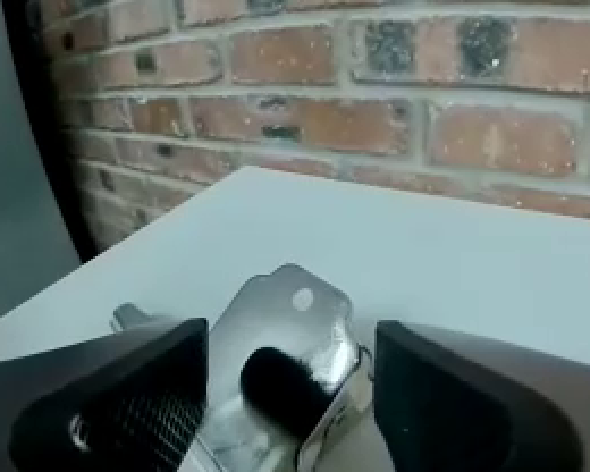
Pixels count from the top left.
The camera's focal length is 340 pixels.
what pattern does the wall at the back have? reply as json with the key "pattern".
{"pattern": "brick"}
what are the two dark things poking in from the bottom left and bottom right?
they're the fingers of the gripper.
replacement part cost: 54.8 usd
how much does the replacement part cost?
the replacement part costs 54.8 usd.
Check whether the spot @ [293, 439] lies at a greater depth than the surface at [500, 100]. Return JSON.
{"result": false}
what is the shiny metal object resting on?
it's resting on a flat white surface.
